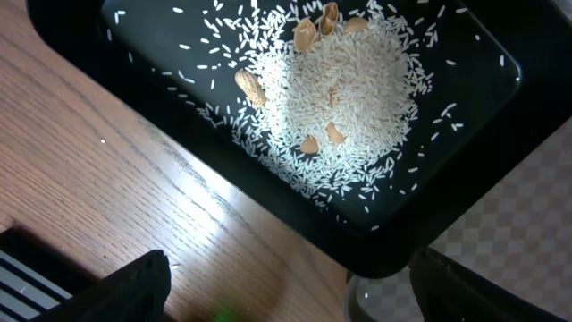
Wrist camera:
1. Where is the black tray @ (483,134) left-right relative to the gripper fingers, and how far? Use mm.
Estimate: 139 mm right.
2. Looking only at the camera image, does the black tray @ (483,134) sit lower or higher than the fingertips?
The black tray @ (483,134) is higher in the camera image.
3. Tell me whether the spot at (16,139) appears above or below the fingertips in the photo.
In the photo, the spot at (16,139) is above the fingertips.
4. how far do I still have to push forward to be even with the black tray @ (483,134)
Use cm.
Around 12.1 cm to go.
